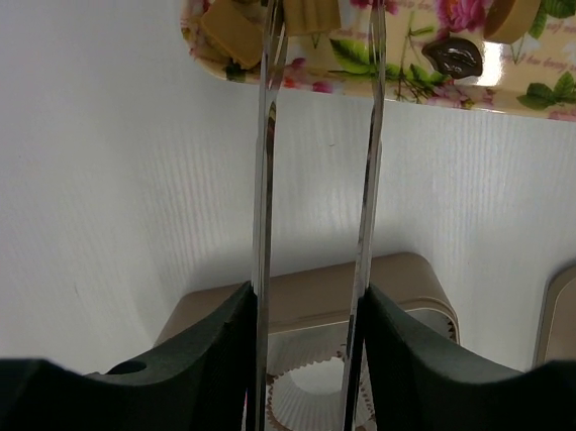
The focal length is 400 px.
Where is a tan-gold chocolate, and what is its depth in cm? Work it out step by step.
Location: (510, 17)
Edges: (486, 21), (533, 21)
Span in pixels = 533 - 486 = 47 px
Actual span ~ 2.1 cm
Depth = focal length * actual span / span in pixels = 400 * 2.1 / 47 = 17.9 cm
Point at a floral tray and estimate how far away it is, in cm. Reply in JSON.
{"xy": [573, 68], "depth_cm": 20.8}
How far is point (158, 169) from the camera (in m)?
0.237
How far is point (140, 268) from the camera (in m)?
0.266
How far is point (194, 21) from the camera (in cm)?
19.2
